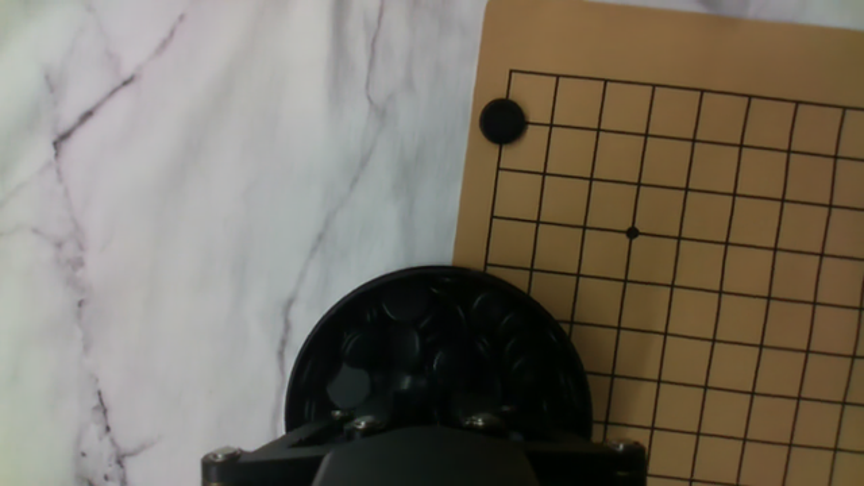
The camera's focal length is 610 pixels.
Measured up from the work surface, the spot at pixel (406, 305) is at 1.5 inches.
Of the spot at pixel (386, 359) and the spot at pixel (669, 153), the spot at pixel (386, 359) is higher.
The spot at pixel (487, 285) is 1.6 inches above the work surface.
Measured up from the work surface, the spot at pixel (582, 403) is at 1.7 inches.
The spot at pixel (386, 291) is 1.5 inches above the work surface.
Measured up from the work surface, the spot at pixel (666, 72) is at 0.0 inches.
